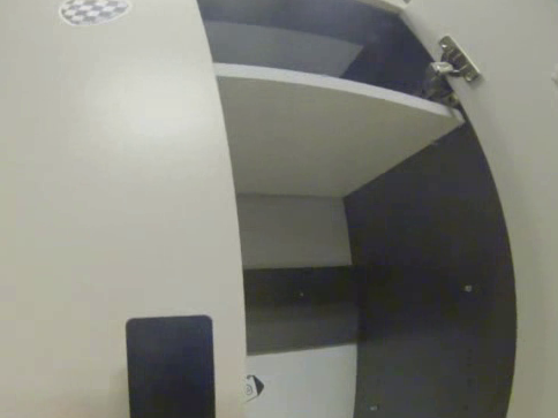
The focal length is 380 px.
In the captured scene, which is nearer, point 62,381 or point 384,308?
point 62,381

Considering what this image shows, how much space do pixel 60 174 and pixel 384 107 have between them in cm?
26.3

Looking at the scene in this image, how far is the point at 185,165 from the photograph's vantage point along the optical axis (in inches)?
6.53

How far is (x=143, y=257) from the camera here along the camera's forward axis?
143 millimetres

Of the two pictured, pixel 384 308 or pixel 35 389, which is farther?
pixel 384 308

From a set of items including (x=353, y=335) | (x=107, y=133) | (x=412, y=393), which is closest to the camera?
(x=107, y=133)

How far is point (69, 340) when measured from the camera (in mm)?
120

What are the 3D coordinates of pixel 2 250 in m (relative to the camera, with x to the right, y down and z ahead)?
(-0.116, 0.016, 0.124)

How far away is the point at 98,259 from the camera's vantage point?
137 mm

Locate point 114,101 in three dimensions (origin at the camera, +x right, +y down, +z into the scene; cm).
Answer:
(-7.7, -6.6, 16.9)

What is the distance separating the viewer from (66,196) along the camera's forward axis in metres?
0.14

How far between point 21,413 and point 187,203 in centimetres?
12.9

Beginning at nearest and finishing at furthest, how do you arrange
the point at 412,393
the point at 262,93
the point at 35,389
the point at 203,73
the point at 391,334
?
the point at 35,389, the point at 203,73, the point at 262,93, the point at 412,393, the point at 391,334

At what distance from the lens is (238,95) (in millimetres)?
269

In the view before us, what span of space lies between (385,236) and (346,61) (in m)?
0.27

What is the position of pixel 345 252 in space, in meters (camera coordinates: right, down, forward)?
(0.097, 0.066, 0.524)

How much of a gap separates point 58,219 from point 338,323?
1.413 feet

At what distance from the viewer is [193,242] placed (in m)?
0.15

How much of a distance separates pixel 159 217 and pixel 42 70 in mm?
123

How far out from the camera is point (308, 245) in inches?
20.02

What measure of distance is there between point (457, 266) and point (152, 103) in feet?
1.01

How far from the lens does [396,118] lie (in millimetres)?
322

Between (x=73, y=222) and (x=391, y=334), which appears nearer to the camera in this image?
(x=73, y=222)
